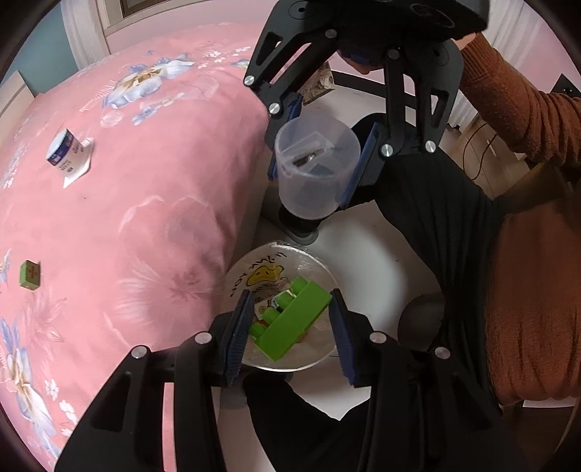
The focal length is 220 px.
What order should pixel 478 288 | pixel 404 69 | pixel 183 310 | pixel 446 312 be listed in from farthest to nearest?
pixel 446 312 → pixel 478 288 → pixel 183 310 → pixel 404 69

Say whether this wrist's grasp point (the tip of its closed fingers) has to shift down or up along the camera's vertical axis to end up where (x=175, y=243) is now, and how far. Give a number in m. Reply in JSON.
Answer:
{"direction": "up", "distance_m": 0.033}

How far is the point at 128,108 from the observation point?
0.23m

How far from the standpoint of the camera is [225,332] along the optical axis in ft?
0.27

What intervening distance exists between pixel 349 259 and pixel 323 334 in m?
0.34

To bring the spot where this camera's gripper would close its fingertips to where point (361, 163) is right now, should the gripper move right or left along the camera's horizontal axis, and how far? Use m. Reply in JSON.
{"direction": "right", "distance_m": 0.041}

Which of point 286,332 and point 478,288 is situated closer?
point 286,332

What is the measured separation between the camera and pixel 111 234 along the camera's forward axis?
0.14 meters

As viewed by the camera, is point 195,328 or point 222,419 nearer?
point 195,328

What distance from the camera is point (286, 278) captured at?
0.59 metres

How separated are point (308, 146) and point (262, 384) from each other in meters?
0.53

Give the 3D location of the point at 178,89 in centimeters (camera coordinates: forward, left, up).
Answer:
(23.3, 16.4, 21.9)

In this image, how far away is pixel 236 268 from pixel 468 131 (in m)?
0.97

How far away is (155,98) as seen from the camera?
23.0 centimetres

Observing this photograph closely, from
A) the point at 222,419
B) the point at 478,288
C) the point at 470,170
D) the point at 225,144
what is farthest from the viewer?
the point at 470,170

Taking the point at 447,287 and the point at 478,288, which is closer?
the point at 478,288

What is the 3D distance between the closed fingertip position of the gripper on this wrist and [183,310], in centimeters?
9.2

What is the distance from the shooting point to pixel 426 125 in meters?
0.10

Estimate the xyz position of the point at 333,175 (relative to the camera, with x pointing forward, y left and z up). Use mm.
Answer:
(105, -20, 32)

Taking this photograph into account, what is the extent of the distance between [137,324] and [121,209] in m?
0.10

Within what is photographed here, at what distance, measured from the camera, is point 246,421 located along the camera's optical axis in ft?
1.64

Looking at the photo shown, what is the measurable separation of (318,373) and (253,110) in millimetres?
686

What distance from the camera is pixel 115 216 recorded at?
0.477 feet

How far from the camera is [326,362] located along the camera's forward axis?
2.012ft

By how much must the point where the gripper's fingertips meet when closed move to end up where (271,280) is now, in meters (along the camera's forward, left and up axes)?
(0.466, 0.059, -0.072)

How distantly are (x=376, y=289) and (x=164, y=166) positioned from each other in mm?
718

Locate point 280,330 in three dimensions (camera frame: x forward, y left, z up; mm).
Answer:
(98, 6, -42)
